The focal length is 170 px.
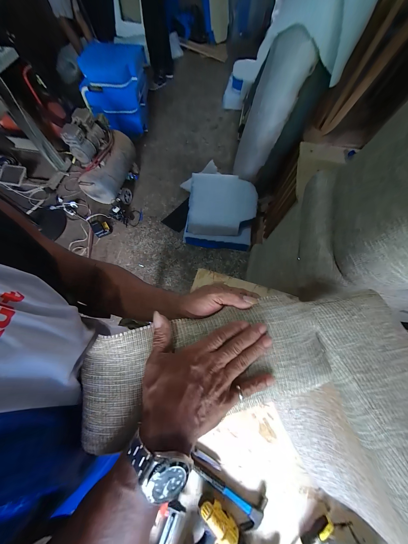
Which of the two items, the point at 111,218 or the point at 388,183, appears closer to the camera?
the point at 388,183

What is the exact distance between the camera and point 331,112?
923 mm

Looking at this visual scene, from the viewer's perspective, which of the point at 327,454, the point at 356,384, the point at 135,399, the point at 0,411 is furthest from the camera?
the point at 327,454

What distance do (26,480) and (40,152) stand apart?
2078mm

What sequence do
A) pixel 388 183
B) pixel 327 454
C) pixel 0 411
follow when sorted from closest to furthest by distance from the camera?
pixel 0 411 < pixel 388 183 < pixel 327 454

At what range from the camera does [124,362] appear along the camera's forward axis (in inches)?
9.29

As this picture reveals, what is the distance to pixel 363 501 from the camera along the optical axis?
0.398m

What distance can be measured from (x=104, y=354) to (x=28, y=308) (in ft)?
0.346

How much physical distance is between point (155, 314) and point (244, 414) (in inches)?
25.24

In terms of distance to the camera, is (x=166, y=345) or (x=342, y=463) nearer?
(x=166, y=345)

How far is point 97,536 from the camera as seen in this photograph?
6.04 inches

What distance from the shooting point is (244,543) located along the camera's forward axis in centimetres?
49.5

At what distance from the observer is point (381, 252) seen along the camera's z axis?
402mm

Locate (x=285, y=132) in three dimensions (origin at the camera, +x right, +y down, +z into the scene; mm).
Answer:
(505, -857, 1069)

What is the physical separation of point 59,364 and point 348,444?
0.610m

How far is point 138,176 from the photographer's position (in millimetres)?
1654

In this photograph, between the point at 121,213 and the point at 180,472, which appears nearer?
the point at 180,472

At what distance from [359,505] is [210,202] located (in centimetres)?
143.5

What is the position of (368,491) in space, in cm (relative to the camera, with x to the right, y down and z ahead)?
(35.2, 46.8, 37.0)

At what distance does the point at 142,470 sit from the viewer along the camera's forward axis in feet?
0.526

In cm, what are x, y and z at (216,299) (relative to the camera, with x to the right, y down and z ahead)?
(2.0, 4.2, 26.8)

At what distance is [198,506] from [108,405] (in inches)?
24.57

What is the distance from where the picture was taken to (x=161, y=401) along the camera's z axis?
0.190m
